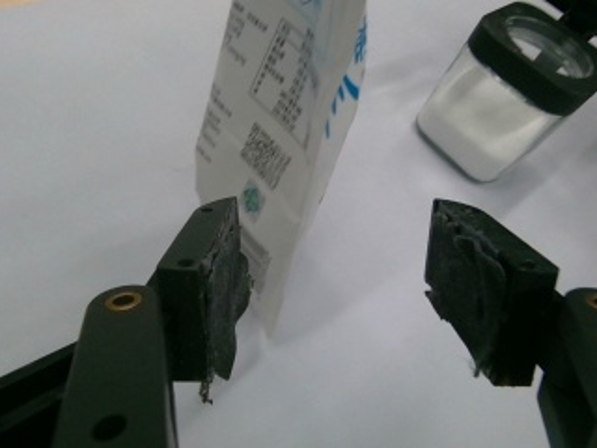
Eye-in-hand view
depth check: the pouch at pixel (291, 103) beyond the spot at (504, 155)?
no
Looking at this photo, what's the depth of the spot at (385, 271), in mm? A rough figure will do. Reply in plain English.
The spot at (385, 271) is at a depth of 217 millimetres.
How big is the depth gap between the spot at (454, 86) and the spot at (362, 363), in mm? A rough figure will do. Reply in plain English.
Relative to the camera, the spot at (454, 86) is deeper than the spot at (362, 363) by 67 millimetres.
